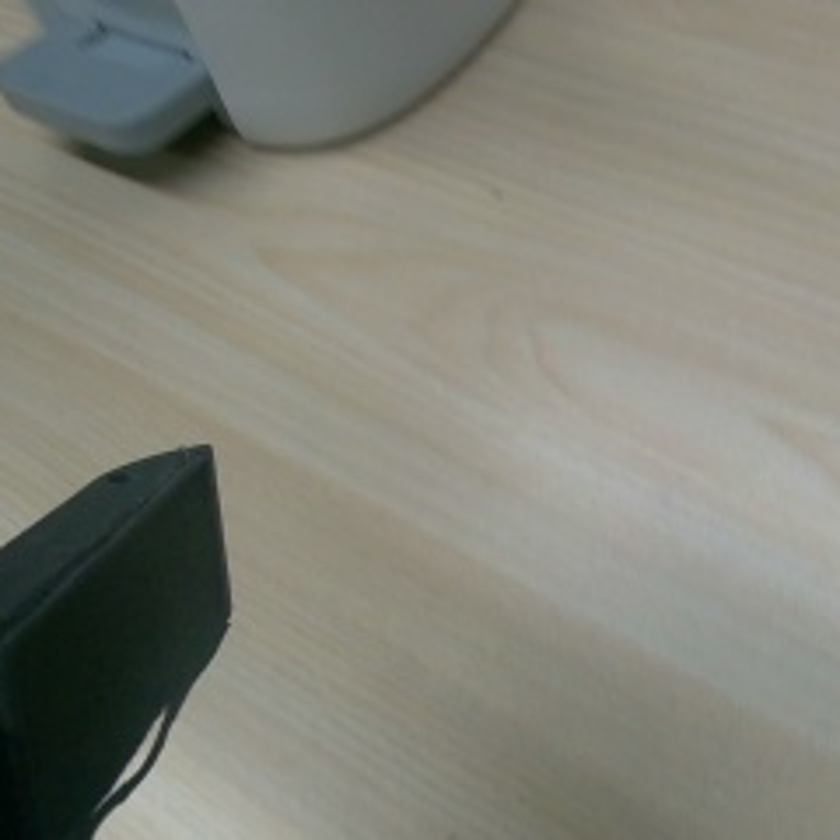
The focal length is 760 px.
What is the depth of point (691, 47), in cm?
28.8
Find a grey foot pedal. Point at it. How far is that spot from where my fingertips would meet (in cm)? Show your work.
Where the fingertips would meet: at (580, 463), depth ≈ 11.2 cm
Grey foot pedal: at (110, 85), depth ≈ 23.9 cm
Ahead = object depth - fingertip depth = 23.9 - 11.2 = 12.7 cm
Right of the fingertips ≈ -13.8 cm
Down from the fingertips ≈ -11.2 cm
Distance = sqrt(ahead^2 + right^2 + down^2) = sqrt(12.7^2 + (-13.8)^2 + (-11.2)^2) = 21.8 cm
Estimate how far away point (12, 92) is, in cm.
24.0
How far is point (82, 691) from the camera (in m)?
0.063
